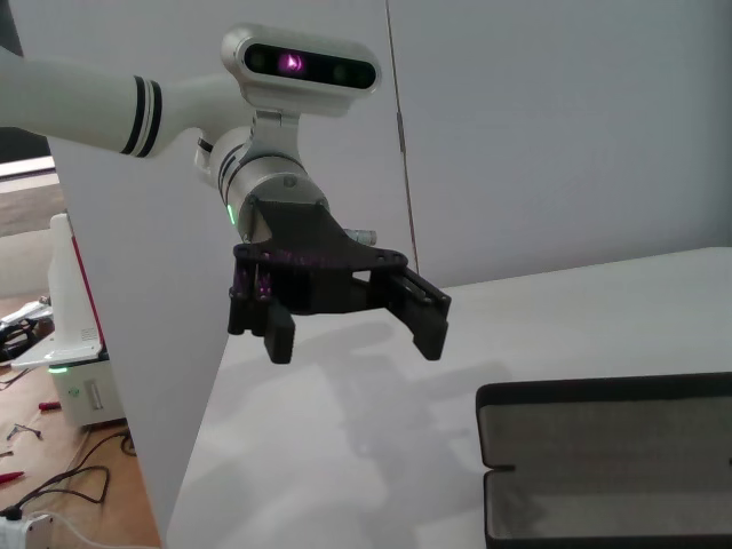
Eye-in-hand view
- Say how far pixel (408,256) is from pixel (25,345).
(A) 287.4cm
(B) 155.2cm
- A
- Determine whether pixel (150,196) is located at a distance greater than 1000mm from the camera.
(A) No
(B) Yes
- A
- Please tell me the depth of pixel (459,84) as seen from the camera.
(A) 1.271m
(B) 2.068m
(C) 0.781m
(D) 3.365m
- C
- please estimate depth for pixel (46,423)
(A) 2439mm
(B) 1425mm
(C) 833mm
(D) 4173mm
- A
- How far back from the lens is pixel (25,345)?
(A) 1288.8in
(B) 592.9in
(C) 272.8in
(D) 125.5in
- D
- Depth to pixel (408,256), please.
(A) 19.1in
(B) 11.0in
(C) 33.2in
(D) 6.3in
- C
